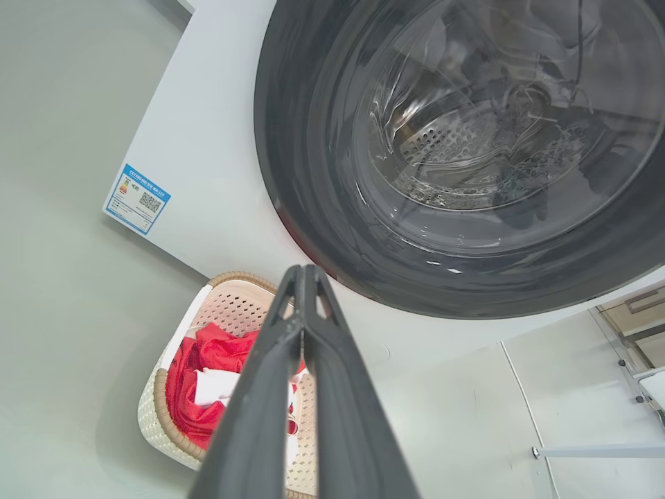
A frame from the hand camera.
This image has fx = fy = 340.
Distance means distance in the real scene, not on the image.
Input: Find the distance between the spot at (350, 186) and the spot at (18, 450). Round it.
Output: 47 cm
Input: Work out how far the spot at (334, 95) is from the camera's viewpoint. Round it.
Output: 34 cm
Input: Compute the depth of the spot at (18, 450) in camera coordinates. Round it.
Output: 30 cm
Input: So how far away from us is the spot at (208, 22) in this picture? Round it.
Output: 33 cm
Input: What distance separates the spot at (33, 300) from the camera? Round it.
Output: 40 cm
Input: Measure how far the spot at (640, 177) and the spot at (208, 22) are from each other. Round it.
Output: 47 cm
